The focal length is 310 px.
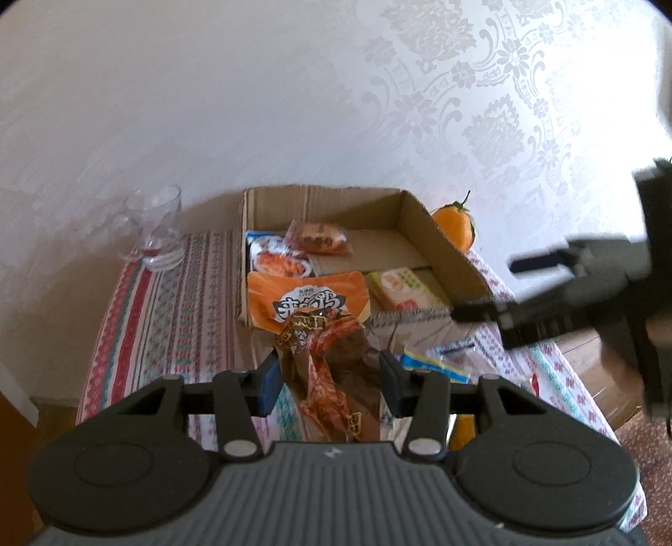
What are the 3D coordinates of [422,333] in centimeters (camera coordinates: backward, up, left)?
(-28.5, -5.1, -8.8)

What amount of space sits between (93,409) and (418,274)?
1.353 ft

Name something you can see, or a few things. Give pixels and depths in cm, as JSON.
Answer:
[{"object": "cardboard box", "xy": [441, 238], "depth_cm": 38.5}, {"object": "tabletop", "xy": [168, 294], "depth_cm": 34.1}, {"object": "brown-and-red snack packet", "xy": [326, 369], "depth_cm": 13.2}, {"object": "orange snack bag", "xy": [308, 297], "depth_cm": 16.3}]

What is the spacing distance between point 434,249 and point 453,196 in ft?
0.578

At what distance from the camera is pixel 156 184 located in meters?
0.374

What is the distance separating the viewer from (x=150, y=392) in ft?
0.255

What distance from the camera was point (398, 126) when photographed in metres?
0.411

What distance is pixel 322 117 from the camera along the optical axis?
38.0cm

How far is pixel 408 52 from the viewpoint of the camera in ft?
1.111

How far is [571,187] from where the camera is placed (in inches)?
22.47

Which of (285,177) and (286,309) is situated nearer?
(286,309)

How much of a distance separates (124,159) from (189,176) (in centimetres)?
10.2

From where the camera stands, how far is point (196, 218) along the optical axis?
1.399 ft

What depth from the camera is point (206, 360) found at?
0.919 feet

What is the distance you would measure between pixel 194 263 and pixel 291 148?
20.7 centimetres

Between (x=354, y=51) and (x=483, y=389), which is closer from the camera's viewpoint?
(x=483, y=389)

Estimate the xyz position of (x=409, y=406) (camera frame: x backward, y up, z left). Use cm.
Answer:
(-9.3, -4.1, -2.6)

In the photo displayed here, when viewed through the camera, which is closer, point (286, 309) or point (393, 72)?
point (286, 309)
